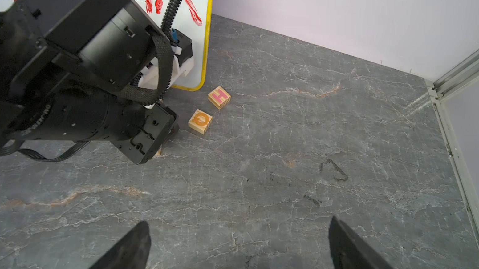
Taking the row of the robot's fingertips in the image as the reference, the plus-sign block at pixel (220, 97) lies above it.
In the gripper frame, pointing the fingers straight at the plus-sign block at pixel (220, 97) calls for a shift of 0.036 metres to the left and 0.051 metres down.
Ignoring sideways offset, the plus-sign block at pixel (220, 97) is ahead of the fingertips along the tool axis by 0.290 metres.
